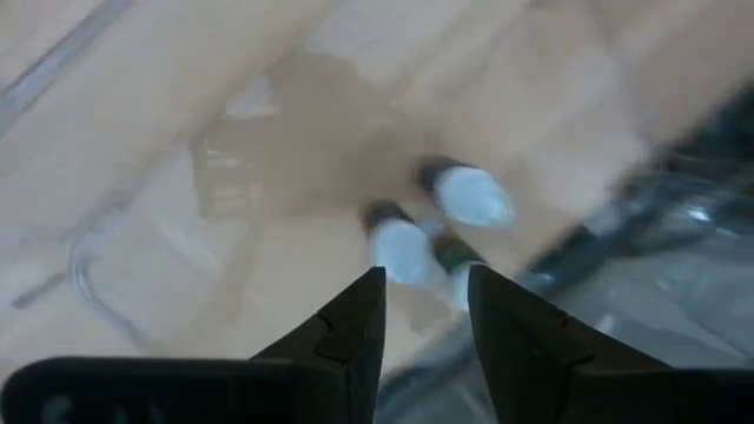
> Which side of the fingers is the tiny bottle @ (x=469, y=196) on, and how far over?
Right: 2.0 cm
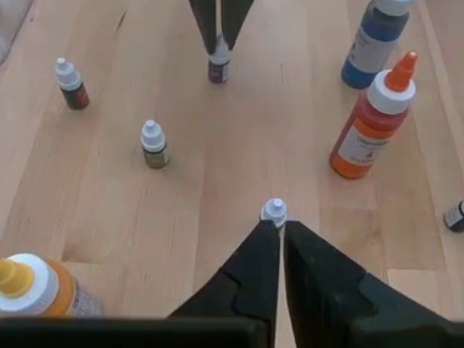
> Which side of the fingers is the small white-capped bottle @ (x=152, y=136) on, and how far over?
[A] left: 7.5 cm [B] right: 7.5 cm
A
